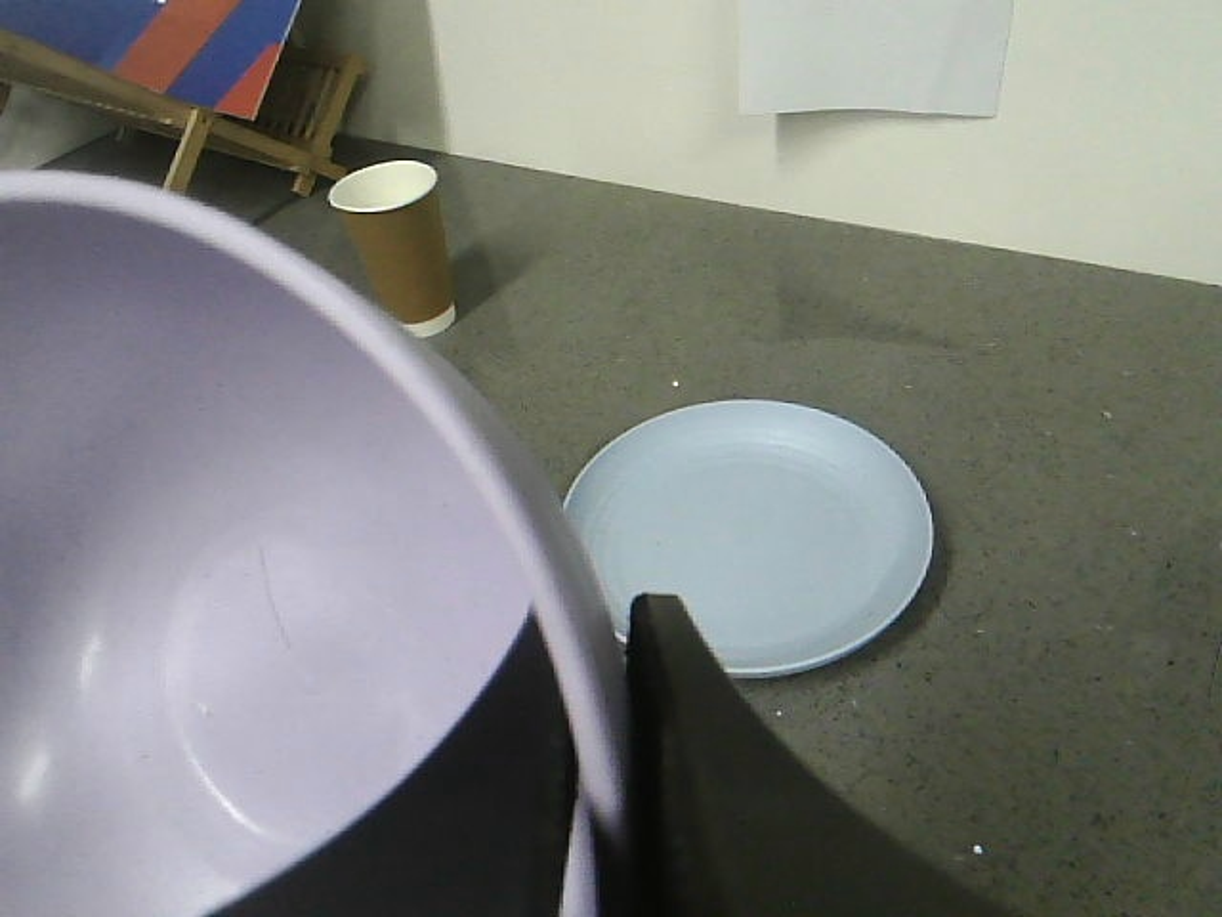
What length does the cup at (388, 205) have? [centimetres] roughly 14.7 centimetres
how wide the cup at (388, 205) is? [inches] roughly 2.8 inches
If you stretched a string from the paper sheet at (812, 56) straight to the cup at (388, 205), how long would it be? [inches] roughly 14.7 inches
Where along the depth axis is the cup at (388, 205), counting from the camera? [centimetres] roughly 81.2 centimetres
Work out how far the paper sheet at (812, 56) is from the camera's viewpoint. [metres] roughly 0.771 metres
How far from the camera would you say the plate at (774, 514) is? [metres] roughly 0.600 metres
